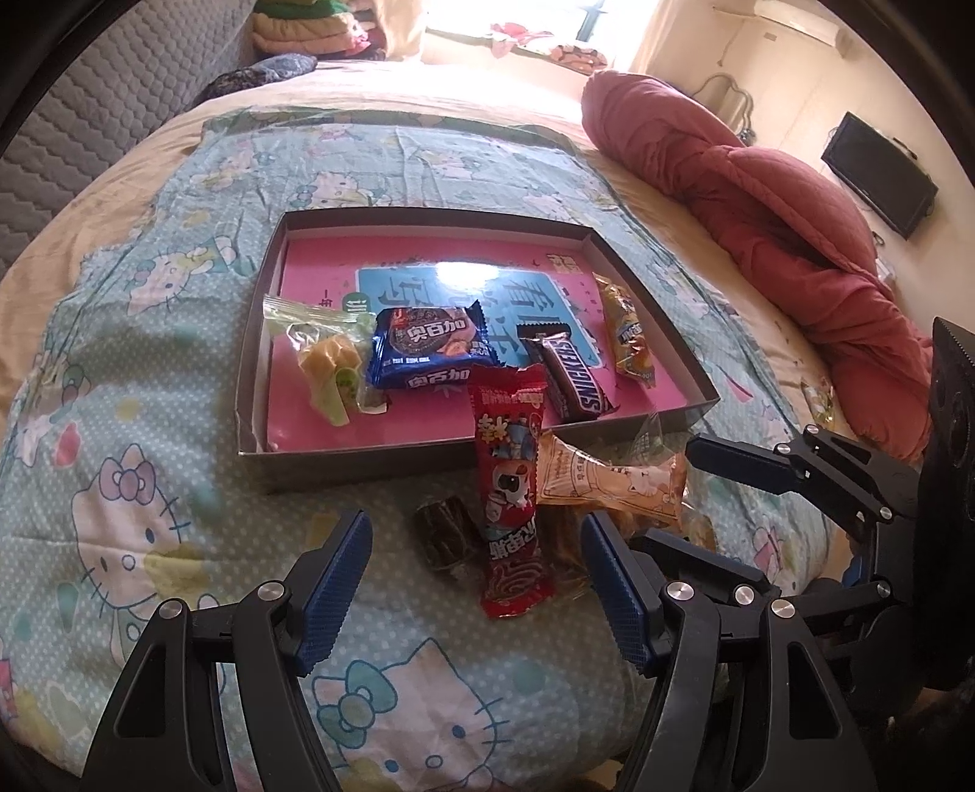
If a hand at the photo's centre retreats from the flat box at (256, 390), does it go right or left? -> right
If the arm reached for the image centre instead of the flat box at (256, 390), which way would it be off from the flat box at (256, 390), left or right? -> right
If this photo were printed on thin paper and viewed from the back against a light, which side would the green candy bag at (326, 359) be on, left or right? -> right
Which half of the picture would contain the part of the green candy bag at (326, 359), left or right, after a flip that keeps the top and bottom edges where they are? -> right
